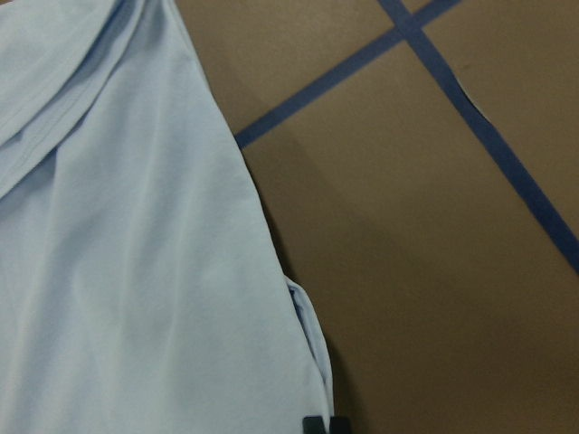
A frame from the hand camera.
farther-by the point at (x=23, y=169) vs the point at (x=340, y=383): 6 cm
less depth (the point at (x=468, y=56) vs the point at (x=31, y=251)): the point at (x=468, y=56)
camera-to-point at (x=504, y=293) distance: 20 cm
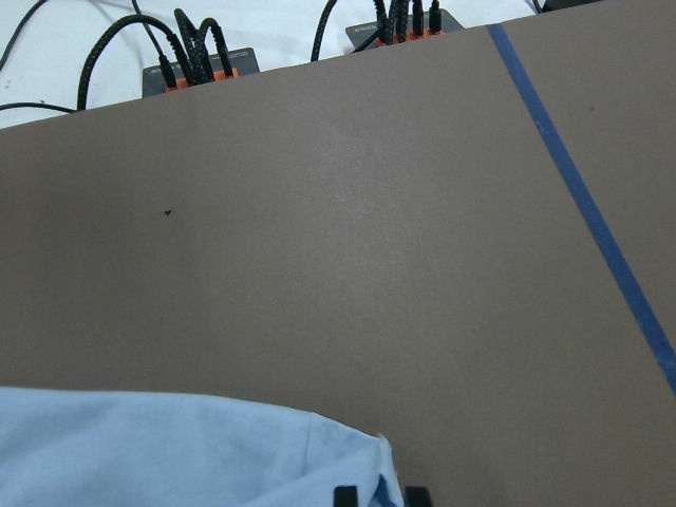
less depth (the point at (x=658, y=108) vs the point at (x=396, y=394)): the point at (x=396, y=394)
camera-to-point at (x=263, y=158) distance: 27 cm
